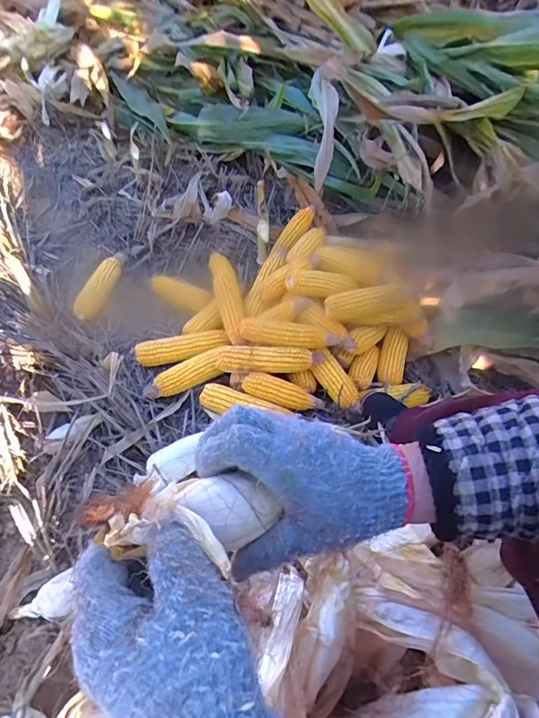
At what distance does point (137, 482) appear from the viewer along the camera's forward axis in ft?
2.66

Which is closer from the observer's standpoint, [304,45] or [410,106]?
[410,106]

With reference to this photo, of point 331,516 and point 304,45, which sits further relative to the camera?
point 304,45

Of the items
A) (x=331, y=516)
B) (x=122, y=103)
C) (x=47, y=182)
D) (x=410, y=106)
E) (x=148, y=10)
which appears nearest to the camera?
(x=331, y=516)

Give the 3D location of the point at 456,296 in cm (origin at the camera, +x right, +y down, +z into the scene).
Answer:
(41.9, -14.0, 101.1)

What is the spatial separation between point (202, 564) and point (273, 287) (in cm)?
83.8

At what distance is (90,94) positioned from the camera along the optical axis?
5.982ft

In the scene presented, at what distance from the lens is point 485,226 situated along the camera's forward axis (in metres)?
1.19

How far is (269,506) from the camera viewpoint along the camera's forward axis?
31.8cm

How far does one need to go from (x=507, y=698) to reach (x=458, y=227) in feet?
3.47

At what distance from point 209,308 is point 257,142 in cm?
68.1

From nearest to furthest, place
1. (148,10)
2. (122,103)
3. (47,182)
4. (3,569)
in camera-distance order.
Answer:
(3,569)
(47,182)
(122,103)
(148,10)

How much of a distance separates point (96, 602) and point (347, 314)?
0.83 metres

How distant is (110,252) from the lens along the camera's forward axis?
129.8 centimetres

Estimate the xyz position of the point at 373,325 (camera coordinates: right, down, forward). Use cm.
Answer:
(24.4, -7.8, 105.1)

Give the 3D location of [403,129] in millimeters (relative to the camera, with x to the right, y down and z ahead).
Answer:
(360, -617, 1208)

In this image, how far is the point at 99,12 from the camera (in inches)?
83.56

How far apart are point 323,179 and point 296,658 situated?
118.2 centimetres

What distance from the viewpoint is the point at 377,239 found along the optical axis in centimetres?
127.2

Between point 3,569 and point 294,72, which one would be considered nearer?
point 3,569

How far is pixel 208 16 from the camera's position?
6.408ft

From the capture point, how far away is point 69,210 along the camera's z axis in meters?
1.47

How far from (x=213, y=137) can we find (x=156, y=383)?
1027mm
